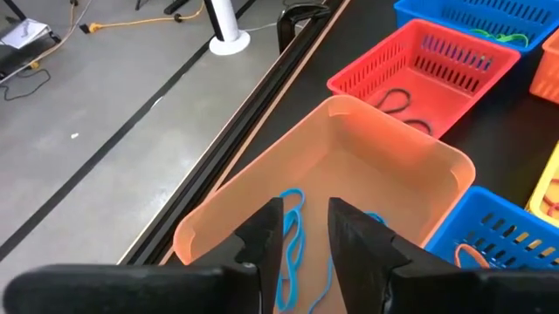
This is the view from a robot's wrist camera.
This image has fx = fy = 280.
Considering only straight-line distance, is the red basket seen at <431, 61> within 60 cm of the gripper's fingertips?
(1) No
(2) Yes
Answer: 2
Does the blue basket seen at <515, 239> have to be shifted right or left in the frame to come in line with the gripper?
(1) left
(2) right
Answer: 1
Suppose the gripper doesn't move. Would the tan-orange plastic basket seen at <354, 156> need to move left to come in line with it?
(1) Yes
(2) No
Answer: 1
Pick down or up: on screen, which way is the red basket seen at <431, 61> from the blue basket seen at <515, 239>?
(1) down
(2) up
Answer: 2
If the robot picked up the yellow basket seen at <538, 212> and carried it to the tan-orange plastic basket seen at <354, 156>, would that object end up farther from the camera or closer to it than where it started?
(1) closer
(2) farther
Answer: 2
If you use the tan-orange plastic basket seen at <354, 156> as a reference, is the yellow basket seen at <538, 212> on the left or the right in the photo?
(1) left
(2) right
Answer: 2
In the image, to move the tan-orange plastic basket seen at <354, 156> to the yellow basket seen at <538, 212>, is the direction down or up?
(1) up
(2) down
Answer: 2
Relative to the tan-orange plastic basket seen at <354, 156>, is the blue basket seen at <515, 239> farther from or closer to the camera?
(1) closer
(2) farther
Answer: 1
